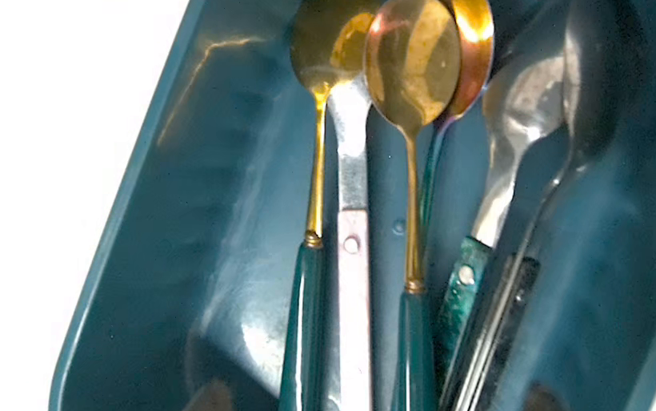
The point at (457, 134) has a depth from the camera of 20.3 cm.
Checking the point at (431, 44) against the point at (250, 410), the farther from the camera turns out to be the point at (250, 410).
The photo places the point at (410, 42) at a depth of 19.0 cm.
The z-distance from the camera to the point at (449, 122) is 20.1 cm.
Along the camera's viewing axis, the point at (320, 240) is 22.0 cm out.
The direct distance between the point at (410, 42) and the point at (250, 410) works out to 15.0 cm.
